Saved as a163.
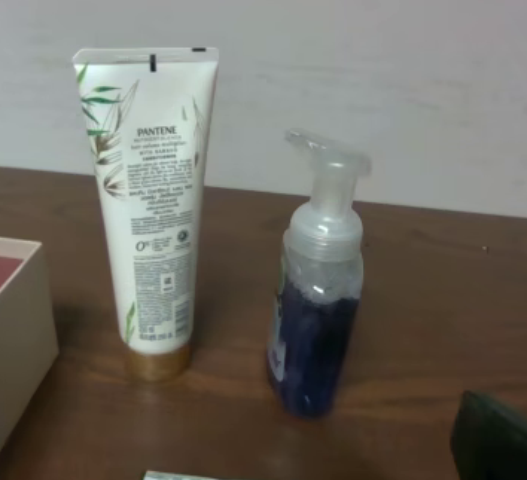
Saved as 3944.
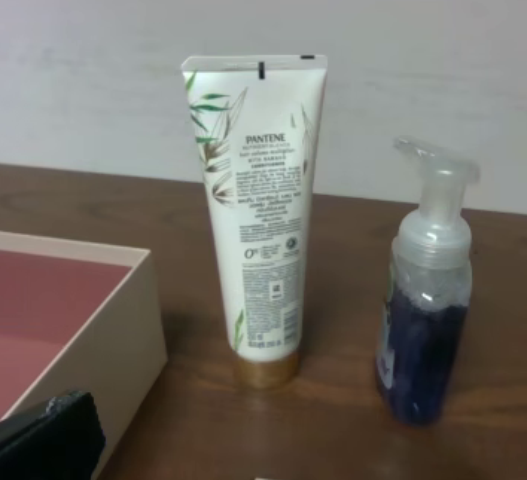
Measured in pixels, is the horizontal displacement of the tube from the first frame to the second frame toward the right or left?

right

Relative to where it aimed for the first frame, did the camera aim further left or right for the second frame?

left

